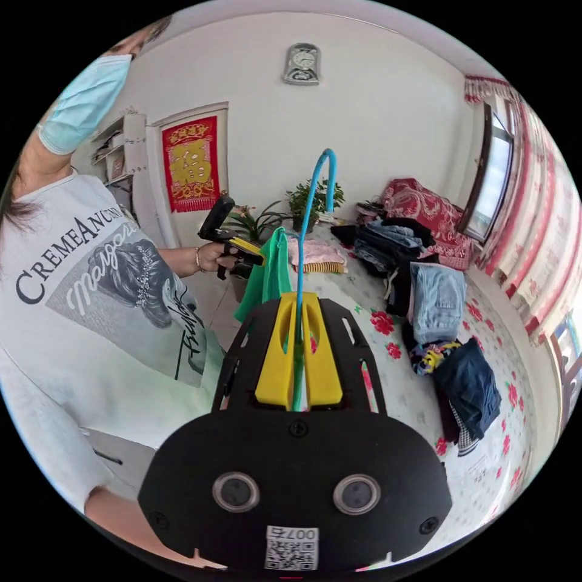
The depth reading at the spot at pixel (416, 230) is 732 millimetres.
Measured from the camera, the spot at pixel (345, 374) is 65 millimetres away.
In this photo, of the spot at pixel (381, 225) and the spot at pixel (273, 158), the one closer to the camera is the spot at pixel (381, 225).
